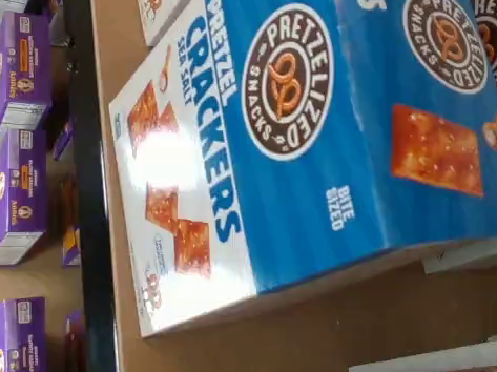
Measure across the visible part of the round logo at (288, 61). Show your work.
Physical span ≈ 5.7 cm
Opposite edges: (283, 160), (292, 4)
Apparent span = √((292 - 283)² + (160 - 4)²) = 156 px
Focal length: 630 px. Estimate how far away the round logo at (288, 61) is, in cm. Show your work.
Depth = focal length · physical span / apparent span = 630 · 5.7 / 156 = 23.0 cm
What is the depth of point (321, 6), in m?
0.218
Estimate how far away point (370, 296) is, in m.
0.441
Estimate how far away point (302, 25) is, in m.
0.227
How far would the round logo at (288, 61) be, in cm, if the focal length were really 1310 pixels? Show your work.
Depth = focal length · physical span / apparent span = 1310 · 5.7 / 156 = 47.9 cm
